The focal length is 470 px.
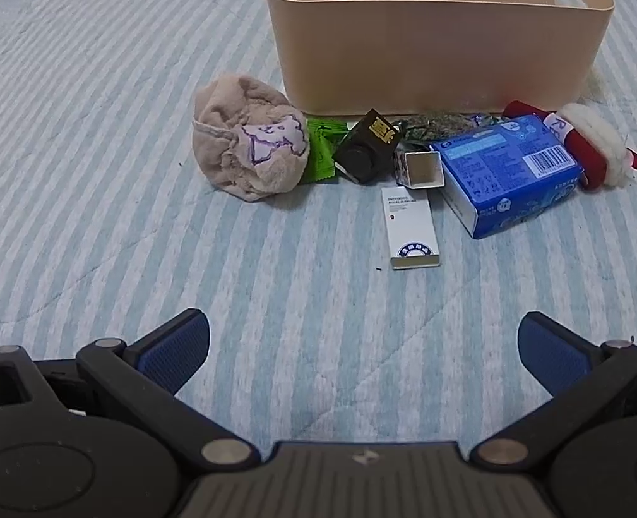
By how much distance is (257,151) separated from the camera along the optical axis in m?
0.31

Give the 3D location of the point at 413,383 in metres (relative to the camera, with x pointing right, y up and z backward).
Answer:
(0.053, -0.073, -0.263)

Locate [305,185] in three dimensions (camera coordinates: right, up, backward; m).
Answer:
(-0.010, 0.055, -0.351)

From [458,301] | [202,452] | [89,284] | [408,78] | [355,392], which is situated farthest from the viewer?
[408,78]

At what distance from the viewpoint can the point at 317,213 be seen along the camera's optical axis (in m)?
0.33

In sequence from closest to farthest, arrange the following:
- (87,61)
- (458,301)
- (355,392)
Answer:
1. (355,392)
2. (458,301)
3. (87,61)

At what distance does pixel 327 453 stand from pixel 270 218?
27.8 centimetres

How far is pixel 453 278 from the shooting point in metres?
0.29

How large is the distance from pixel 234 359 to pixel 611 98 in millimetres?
412

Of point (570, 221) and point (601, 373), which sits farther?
point (570, 221)

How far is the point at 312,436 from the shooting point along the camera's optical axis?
0.827ft

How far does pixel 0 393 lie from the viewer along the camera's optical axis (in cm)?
7.9

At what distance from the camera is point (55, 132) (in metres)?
0.41

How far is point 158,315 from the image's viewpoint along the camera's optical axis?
0.30 metres

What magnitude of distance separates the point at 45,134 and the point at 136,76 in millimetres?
115

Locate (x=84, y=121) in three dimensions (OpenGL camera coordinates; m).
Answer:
(-0.237, 0.128, -0.413)

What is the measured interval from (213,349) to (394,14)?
10.05 inches

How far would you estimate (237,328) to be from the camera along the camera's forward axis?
0.29 m

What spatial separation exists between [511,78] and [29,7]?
751 mm

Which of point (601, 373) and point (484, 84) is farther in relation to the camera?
point (484, 84)

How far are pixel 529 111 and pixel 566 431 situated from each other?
1.129 ft

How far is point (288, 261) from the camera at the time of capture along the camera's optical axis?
1.026 feet

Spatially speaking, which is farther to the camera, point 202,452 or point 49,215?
point 49,215
